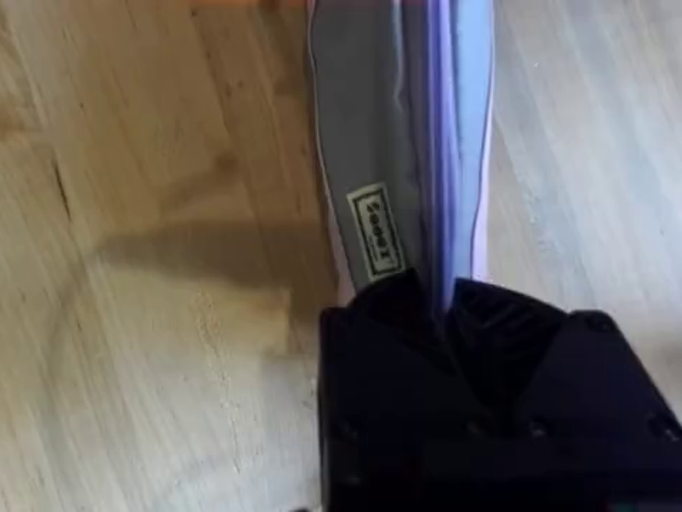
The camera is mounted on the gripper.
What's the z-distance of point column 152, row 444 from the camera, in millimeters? 258 mm.
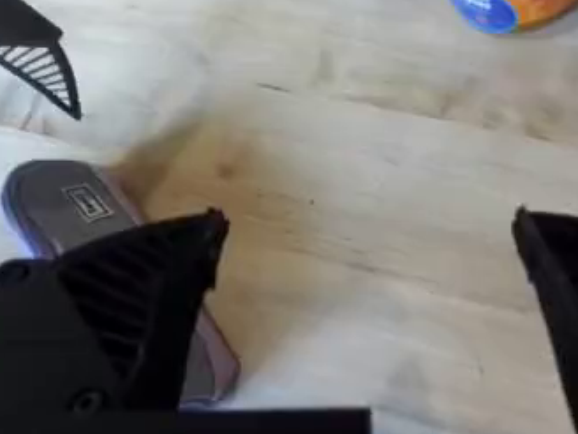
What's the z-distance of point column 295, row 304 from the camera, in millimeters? 490 mm.
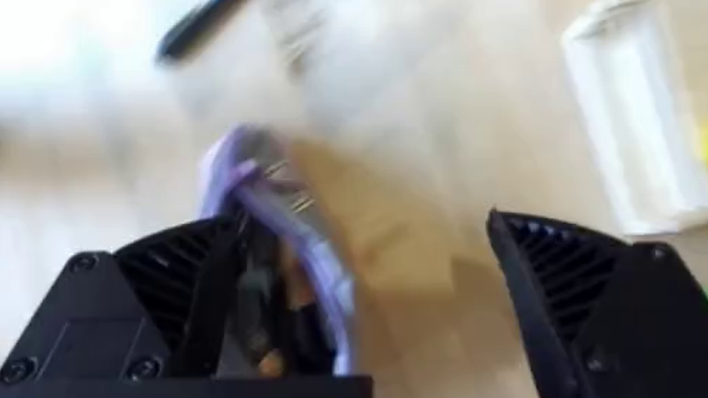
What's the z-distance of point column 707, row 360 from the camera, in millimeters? 107 mm.
